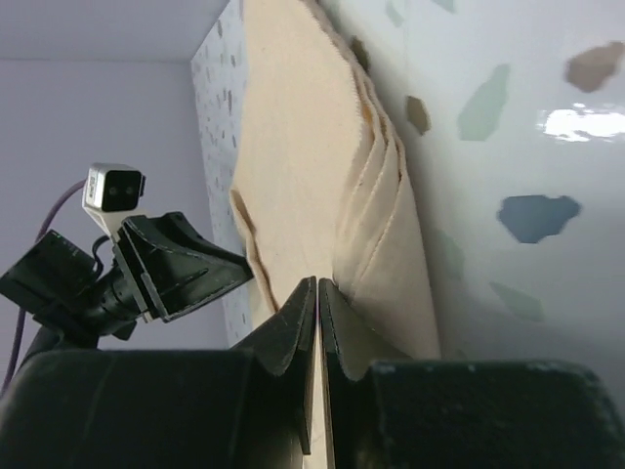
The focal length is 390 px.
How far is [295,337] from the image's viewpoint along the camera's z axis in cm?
8.7

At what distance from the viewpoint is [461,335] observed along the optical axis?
0.11 meters

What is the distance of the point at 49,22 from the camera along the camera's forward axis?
15.56 inches

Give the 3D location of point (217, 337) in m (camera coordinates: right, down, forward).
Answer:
(-0.212, 0.199, 0.788)

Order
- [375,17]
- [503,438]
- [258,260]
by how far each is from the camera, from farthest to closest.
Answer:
[258,260] > [375,17] > [503,438]

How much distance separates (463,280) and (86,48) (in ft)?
1.92

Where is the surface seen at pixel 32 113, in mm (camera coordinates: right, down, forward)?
(-434, -191, 572)

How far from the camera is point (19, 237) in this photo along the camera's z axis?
608mm

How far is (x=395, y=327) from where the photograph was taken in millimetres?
122

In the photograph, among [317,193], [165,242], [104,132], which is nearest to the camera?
[317,193]

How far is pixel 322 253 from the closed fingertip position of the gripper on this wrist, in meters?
0.04

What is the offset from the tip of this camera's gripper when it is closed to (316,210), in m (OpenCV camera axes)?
(0.000, -0.033, 0.044)

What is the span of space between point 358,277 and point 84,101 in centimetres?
64.6

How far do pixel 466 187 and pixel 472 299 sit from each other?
0.03 metres

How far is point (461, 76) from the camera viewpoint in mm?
96

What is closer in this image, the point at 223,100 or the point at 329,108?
the point at 329,108

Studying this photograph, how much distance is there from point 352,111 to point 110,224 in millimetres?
304

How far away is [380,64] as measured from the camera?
0.13 meters

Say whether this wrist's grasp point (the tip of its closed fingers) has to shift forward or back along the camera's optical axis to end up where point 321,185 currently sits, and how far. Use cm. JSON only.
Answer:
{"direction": "forward", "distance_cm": 3.1}

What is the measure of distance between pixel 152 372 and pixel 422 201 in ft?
0.33

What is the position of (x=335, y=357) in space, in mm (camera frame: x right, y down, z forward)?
(3, 23, 75)

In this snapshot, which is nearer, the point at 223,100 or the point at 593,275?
the point at 593,275

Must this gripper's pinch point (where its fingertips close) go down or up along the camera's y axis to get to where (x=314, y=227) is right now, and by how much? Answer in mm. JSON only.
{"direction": "up", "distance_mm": 25}

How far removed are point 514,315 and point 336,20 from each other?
126 millimetres

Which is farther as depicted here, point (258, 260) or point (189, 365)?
point (258, 260)

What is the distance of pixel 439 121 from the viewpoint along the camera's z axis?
105 millimetres

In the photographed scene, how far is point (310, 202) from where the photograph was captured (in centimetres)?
19.9
